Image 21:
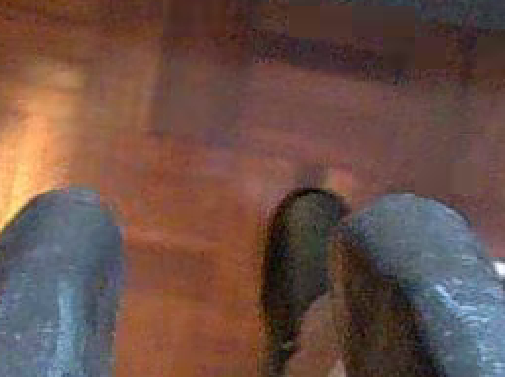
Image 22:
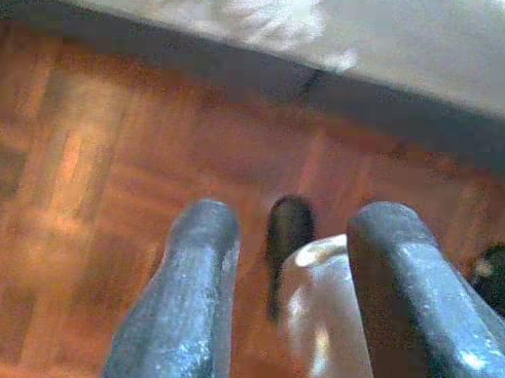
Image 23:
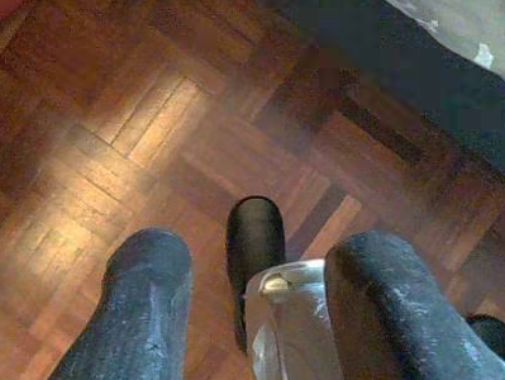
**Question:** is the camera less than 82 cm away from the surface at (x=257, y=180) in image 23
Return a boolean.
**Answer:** true

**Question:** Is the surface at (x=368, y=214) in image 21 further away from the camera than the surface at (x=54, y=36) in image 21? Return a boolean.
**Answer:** false

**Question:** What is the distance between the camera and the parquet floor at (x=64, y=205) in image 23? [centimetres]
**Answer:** Seen from the camera, the parquet floor at (x=64, y=205) in image 23 lies at a depth of 63.0 cm.

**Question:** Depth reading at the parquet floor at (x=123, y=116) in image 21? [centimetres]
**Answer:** The parquet floor at (x=123, y=116) in image 21 has a depth from the camera of 63.1 cm.

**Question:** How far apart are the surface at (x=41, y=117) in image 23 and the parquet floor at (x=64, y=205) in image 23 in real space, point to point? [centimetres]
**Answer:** Going straight from the surface at (x=41, y=117) in image 23 to the parquet floor at (x=64, y=205) in image 23 covers 11.6 cm.

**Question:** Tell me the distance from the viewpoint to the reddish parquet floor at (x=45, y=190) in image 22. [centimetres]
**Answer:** Along the camera's viewing axis, the reddish parquet floor at (x=45, y=190) in image 22 is 66.2 cm out.

